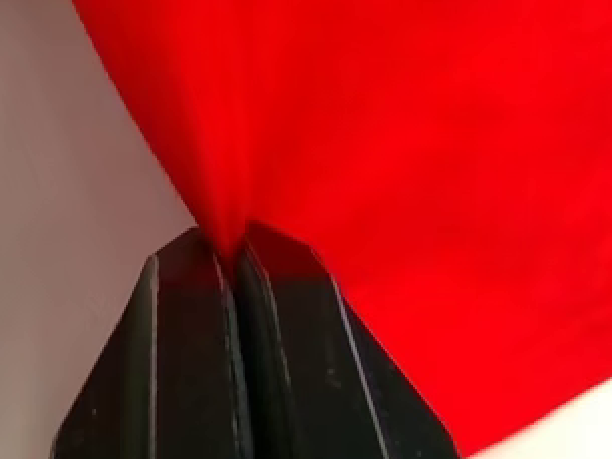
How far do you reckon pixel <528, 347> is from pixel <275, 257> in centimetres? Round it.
9
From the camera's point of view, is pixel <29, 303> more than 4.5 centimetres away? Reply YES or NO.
YES
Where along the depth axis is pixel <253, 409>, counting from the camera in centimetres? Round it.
7
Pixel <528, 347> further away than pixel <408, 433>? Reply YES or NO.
YES
